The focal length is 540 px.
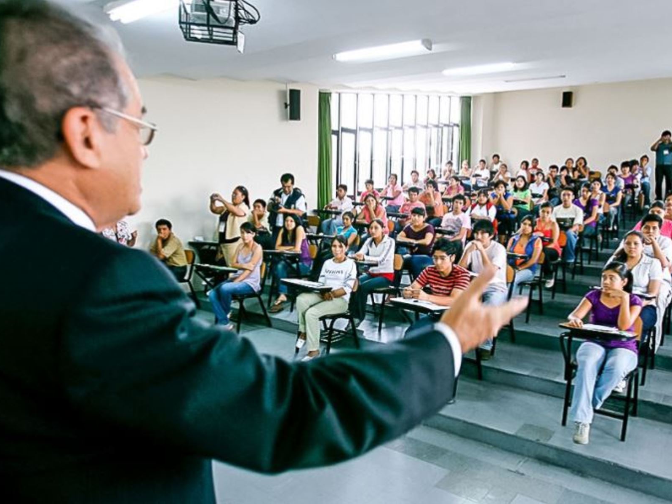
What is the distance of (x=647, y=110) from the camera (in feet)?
39.0

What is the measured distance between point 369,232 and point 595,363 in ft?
9.74

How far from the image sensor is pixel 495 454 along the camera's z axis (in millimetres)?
3677

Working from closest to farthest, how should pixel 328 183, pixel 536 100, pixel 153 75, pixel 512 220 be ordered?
pixel 153 75 → pixel 512 220 → pixel 328 183 → pixel 536 100

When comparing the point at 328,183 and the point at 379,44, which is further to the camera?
the point at 328,183

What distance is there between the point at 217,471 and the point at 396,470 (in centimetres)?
115

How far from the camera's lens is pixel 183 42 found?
4.81 meters

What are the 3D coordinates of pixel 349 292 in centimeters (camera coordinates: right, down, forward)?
(13, 40, 527)

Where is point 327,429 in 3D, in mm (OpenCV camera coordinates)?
(-8, 180, 548)

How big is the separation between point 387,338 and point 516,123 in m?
10.5

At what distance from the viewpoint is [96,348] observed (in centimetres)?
51

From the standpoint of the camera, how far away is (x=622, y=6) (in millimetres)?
4198

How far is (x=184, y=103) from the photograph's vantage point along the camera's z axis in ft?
23.9

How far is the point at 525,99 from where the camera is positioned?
13.7m

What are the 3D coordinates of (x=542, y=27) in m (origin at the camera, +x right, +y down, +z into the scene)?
(1.97, -2.14, 5.17)

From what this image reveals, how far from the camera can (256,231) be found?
7290 mm

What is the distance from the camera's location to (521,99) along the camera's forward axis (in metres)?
13.8

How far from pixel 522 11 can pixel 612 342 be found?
8.27 ft

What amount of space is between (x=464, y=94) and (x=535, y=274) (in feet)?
29.2

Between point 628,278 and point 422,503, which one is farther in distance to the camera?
point 628,278

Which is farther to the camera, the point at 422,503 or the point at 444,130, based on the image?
the point at 444,130

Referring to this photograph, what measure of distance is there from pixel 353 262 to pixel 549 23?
2.87 meters

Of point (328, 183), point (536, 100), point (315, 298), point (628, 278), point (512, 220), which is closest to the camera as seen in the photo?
point (628, 278)
